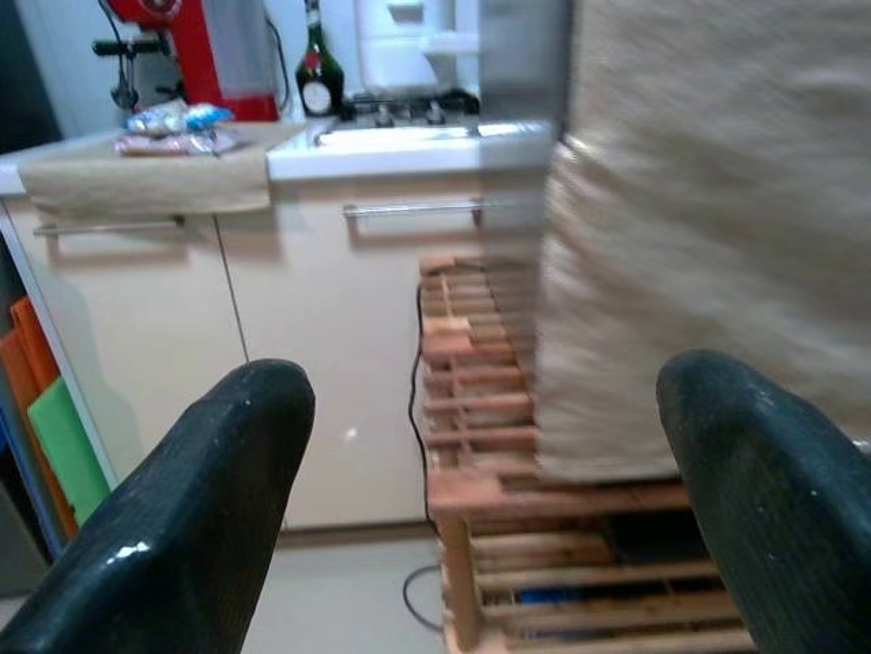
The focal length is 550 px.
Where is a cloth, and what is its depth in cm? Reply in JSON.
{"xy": [86, 183], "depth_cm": 73.9}
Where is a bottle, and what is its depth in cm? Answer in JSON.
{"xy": [319, 71], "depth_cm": 106.5}
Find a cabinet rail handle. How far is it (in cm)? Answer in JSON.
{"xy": [177, 224], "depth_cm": 77.6}
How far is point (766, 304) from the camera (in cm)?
33.6
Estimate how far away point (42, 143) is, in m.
1.05
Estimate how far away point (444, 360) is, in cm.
57.4
